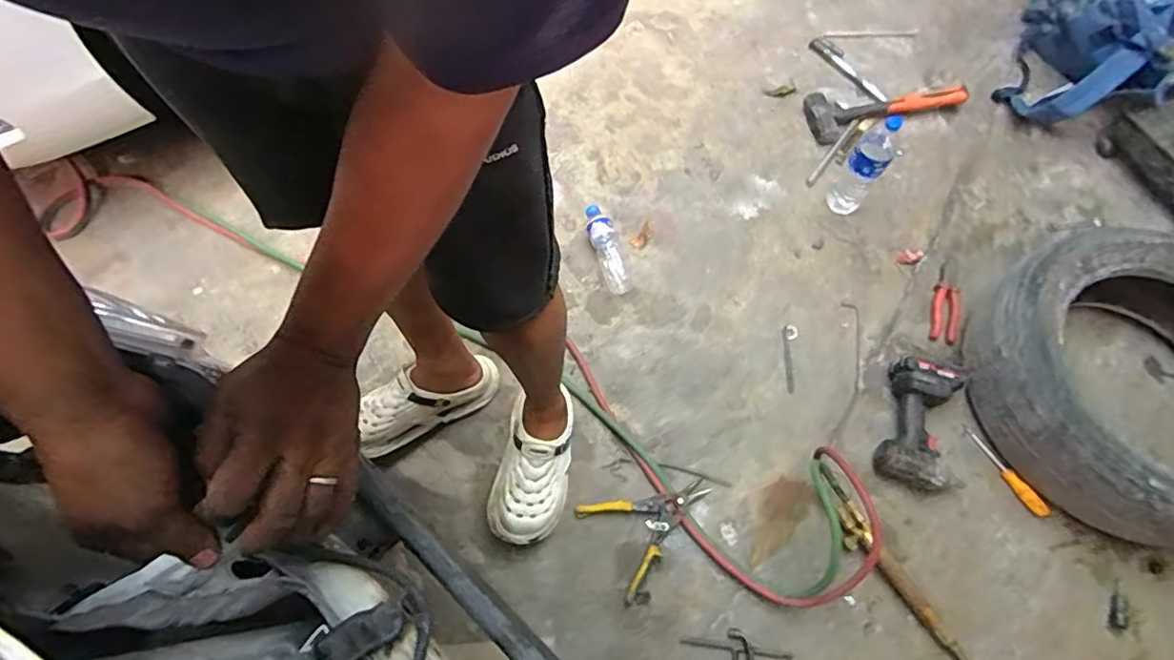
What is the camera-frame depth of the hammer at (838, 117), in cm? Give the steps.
Opposite edges: (802, 109), (966, 100)
Real size across the view ≈ 41.3 cm
Apparent size = √((966 - 802)² + (109 - 100)²) = 164 px
Focal length ≈ 560 px
Depth = focal length · real size / apparent size = 560 · 41.3 / 164 = 141.0 cm
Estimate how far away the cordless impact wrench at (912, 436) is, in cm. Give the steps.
Opposite edges: (933, 361), (909, 487)
Real size across the view ≈ 24.2 cm
Apparent size = √((933 - 909)² + (487 - 361)²) = 128 px
Depth = focal length · real size / apparent size = 560 · 24.2 / 128 = 105.9 cm
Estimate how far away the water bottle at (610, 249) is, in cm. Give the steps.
Opposite edges: (591, 203), (622, 295)
Real size across the view ≈ 21.3 cm
Apparent size = √((622 - 591)² + (295 - 203)²) = 97 px
Depth = focal length · real size / apparent size = 560 · 21.3 / 97 = 123.0 cm
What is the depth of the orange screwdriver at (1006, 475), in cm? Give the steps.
Opposite edges: (966, 431), (1050, 515)
Real size across the view ≈ 22.5 cm
Apparent size = √((1050 - 966)² + (515 - 431)²) = 119 px
Depth = focal length · real size / apparent size = 560 · 22.5 / 119 = 105.9 cm
